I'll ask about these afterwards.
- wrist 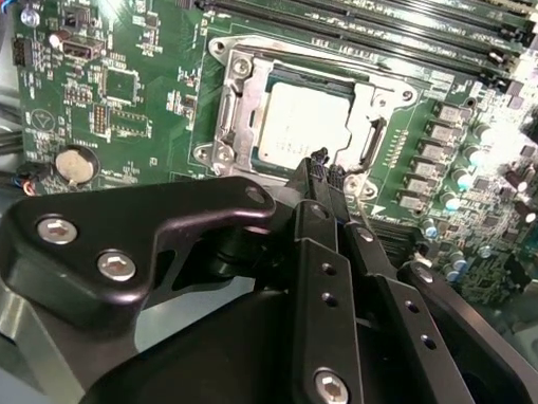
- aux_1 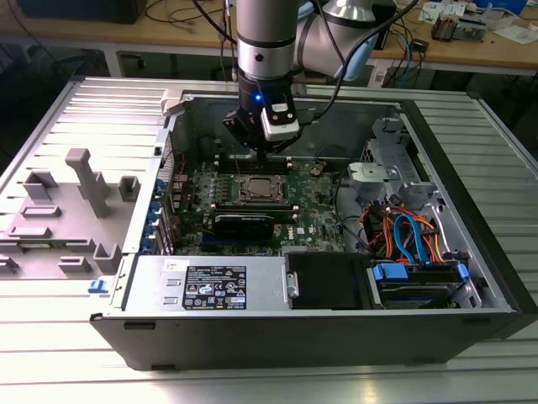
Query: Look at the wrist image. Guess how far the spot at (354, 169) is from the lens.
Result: 0.223 metres
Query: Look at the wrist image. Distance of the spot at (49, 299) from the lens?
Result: 0.070 metres
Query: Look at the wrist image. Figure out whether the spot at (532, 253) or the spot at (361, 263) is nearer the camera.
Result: the spot at (361, 263)
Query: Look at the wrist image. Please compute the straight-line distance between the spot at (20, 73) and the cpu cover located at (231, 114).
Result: 0.106 metres
